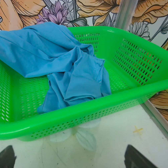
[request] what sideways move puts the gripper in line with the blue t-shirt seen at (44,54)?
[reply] Approximately 2.7 in to the left.
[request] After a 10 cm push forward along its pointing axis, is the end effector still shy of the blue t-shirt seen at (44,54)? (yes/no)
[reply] Yes.
